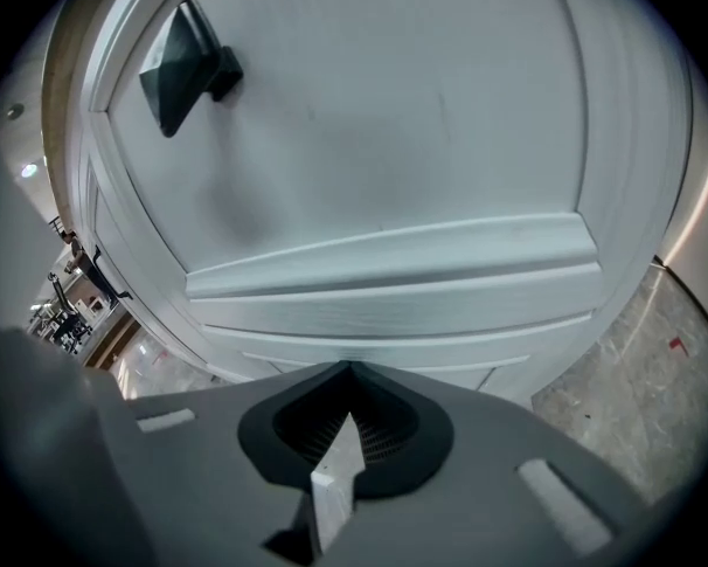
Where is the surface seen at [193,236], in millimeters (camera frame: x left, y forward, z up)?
(92, 79, 26)

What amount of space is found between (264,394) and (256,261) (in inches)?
2.32

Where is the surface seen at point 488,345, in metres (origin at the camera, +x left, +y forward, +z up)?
(-0.078, 0.085, -0.036)

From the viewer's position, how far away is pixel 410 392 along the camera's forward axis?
2.68 inches

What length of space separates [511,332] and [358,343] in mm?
89

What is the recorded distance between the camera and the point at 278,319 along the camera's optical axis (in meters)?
0.105

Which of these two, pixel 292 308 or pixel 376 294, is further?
pixel 292 308

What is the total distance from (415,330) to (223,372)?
378 millimetres

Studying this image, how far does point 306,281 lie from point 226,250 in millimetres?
48

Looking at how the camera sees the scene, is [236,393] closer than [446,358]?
Yes

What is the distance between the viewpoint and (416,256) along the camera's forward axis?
0.071 meters

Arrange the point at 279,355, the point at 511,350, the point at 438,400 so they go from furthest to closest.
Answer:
1. the point at 279,355
2. the point at 511,350
3. the point at 438,400

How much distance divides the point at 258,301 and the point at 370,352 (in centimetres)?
7.6

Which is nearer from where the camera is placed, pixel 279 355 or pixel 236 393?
pixel 236 393

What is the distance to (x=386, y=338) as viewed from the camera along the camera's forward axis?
9.7cm

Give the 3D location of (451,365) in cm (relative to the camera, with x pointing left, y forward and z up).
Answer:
(-6.2, 9.9, -5.3)

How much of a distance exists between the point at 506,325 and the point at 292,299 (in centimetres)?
11.7

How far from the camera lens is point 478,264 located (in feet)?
0.212

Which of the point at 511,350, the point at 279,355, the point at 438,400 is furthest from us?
the point at 279,355

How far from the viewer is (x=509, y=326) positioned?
7.5 centimetres

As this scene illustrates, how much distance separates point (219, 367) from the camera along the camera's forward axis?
27.2cm

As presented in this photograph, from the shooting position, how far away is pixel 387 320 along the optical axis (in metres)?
0.088

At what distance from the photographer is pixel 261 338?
4.78 inches
